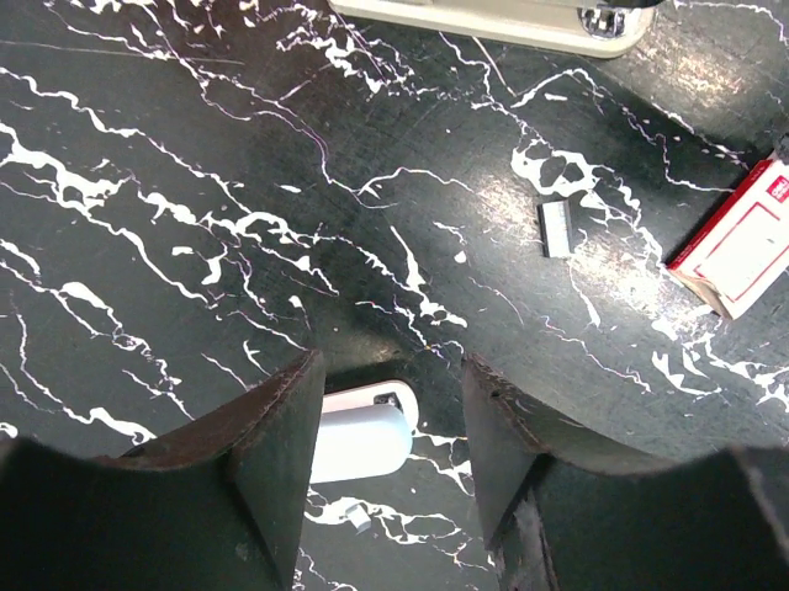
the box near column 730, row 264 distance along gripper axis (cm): 8
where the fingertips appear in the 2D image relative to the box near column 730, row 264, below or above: below
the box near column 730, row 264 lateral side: right
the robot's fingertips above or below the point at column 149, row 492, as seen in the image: above
